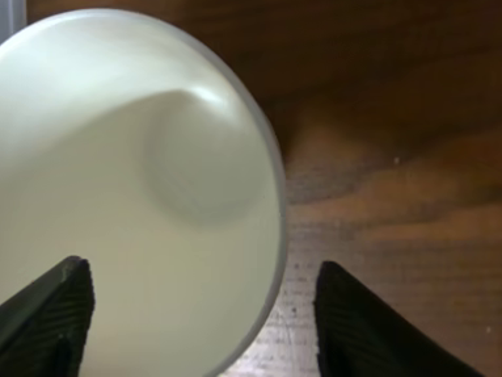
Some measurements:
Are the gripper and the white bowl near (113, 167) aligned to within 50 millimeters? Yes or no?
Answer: yes
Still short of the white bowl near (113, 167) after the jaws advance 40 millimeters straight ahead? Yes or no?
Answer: yes
